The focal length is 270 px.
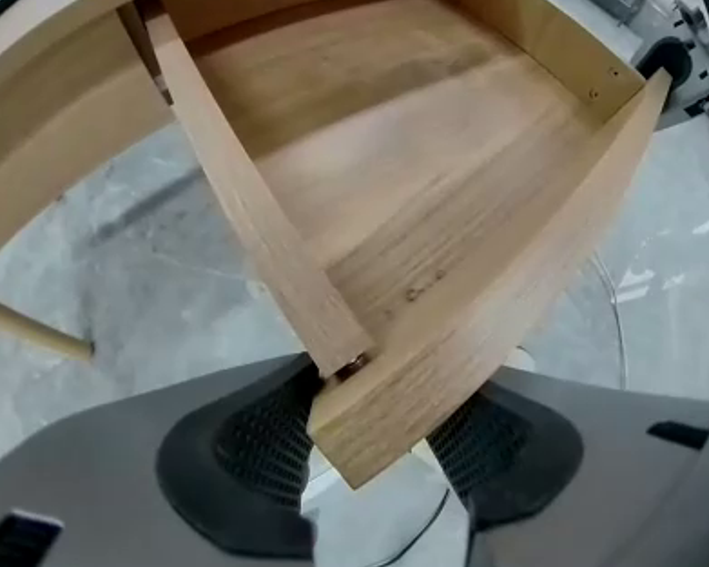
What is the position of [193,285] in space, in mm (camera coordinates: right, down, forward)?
(-292, 13, 468)

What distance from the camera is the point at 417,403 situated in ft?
0.274

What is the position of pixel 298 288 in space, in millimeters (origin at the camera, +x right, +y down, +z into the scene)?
(-19, 2, 92)

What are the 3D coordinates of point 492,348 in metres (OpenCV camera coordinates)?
(0.045, 0.023, 0.086)

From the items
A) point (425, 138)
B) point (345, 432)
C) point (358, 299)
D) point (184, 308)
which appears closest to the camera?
point (345, 432)

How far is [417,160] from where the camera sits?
0.153 metres

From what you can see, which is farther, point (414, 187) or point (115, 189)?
point (115, 189)

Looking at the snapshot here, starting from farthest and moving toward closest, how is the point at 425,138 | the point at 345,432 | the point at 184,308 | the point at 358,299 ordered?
the point at 184,308 → the point at 425,138 → the point at 358,299 → the point at 345,432

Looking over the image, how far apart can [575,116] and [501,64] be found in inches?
3.31

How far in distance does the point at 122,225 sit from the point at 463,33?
676 mm

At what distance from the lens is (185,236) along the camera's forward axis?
1.581 ft

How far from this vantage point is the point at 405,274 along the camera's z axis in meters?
0.141

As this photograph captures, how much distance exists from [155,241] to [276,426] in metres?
0.541

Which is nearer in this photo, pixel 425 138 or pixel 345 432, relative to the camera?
pixel 345 432

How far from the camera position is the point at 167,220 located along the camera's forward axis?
1.588 ft

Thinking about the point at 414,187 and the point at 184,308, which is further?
the point at 184,308

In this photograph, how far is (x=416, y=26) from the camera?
0.177 metres

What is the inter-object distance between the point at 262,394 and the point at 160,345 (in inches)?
19.00

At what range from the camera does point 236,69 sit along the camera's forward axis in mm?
152

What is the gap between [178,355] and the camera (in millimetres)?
444

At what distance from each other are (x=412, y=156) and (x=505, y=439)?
14.8cm

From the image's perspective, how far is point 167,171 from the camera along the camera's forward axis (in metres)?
0.498

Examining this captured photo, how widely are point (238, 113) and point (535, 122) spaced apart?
22.2 cm
